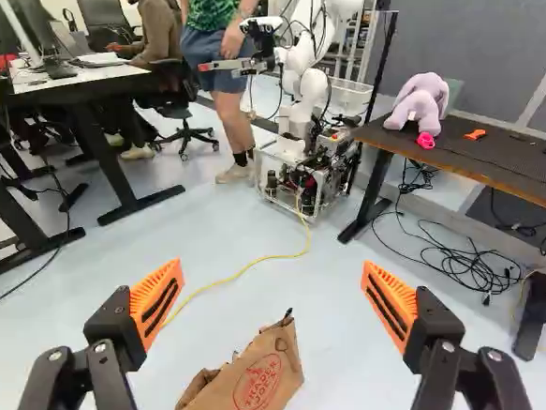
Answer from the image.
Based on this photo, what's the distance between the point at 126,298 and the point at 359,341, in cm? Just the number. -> 100.7
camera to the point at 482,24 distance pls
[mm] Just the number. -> 1015
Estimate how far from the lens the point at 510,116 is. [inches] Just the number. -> 42.1
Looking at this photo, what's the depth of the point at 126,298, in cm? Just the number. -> 12.9
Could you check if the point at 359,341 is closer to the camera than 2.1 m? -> Yes
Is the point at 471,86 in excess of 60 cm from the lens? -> Yes
